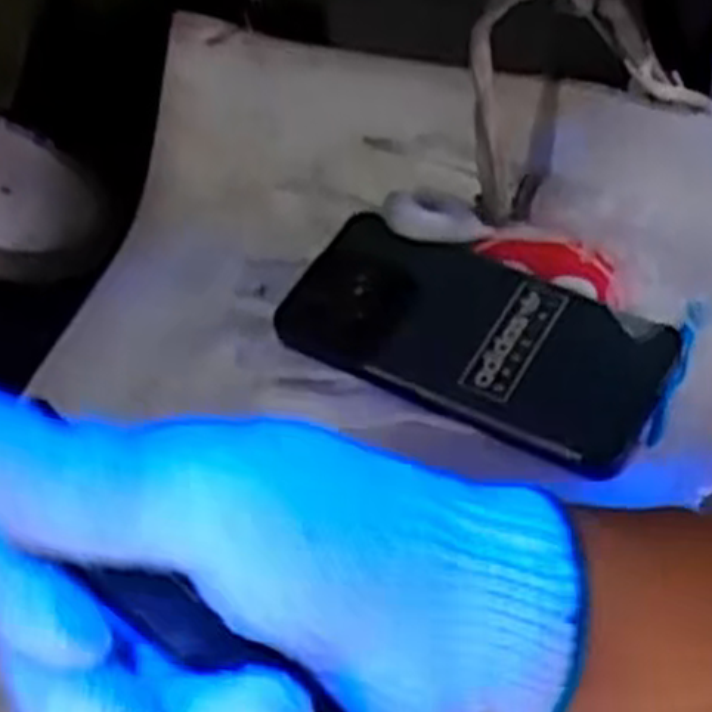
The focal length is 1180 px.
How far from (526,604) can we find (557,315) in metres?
0.223

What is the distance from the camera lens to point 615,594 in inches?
12.17

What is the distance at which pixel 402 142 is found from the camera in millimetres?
571

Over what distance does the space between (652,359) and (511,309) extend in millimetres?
65

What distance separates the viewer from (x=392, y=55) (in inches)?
22.65

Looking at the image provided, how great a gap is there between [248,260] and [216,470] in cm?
28.9

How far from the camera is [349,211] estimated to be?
569mm

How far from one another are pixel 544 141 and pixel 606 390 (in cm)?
13.0

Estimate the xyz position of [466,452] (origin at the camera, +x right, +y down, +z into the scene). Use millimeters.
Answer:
(46, 40, 490)

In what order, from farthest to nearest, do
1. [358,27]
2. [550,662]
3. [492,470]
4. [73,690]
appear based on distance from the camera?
[358,27], [492,470], [550,662], [73,690]

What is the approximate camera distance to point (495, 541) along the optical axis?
0.299 m

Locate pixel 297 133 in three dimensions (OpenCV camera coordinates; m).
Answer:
(-0.025, -0.103, 0.580)

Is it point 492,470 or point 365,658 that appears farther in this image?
point 492,470

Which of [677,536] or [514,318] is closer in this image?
[677,536]

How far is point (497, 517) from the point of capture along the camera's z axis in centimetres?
30.4

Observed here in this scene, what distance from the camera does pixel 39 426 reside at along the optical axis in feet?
0.889

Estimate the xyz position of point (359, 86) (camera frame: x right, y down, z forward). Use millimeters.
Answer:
(4, -124, 572)

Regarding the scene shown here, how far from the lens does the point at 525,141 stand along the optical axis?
0.554 meters

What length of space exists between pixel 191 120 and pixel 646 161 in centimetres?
21.6

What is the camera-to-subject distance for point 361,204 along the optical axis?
0.569m

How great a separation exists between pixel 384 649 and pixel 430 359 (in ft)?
0.749

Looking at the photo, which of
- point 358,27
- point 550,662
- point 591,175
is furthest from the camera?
point 358,27

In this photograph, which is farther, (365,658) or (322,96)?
(322,96)
